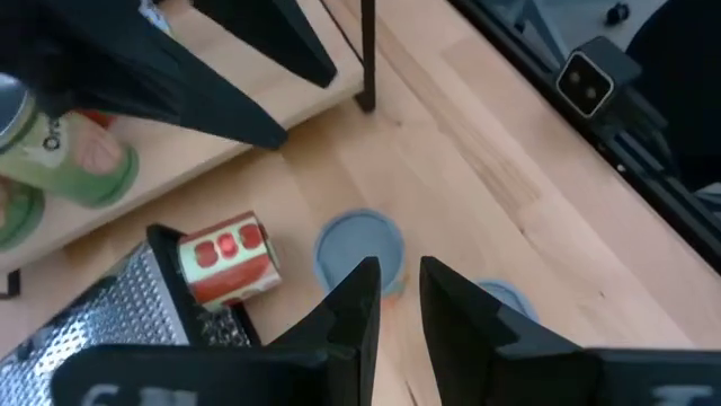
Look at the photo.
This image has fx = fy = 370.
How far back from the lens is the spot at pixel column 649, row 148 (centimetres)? approximately 28.6 centimetres
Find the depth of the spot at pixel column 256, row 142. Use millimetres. approximately 139 millimetres
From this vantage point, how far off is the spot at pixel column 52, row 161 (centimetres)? approximately 25.8 centimetres
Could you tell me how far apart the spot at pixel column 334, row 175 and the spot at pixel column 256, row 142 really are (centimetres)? approximately 20.1 centimetres
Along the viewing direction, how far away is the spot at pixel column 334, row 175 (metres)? approximately 0.340 metres
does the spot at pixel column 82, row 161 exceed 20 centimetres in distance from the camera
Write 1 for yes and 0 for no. 1
